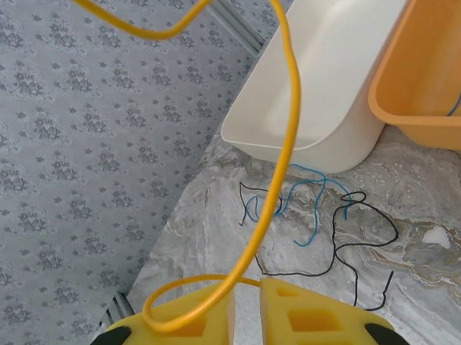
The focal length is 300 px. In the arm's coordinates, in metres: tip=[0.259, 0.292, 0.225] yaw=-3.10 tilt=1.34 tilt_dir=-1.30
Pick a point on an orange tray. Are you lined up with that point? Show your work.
Orange tray: at (418, 79)
Going straight down, the gripper lands: below the image
Error right in the image: about 0.098 m
Error up in the image: about 0.256 m
Image right, in the arm's axes = (cos(yaw), sin(yaw)) = (cos(-3.10), sin(-3.10)) = (-0.999, -0.042)
Image up, in the arm's axes = (-sin(yaw), cos(yaw)) = (0.042, -0.999)
Move = error right * image right + error up * image up = 0.098 * (-0.999, -0.042) + 0.256 * (0.042, -0.999) = (-0.087, -0.260) m
Target = tip + move = (0.259, 0.292) + (-0.087, -0.260) = (0.172, 0.032) m
Length of the move = sqrt((-0.087)^2 + (-0.260)^2) = 0.274 m
Lined up (within 0.02 m)? 0.274 >= 0.02, so no
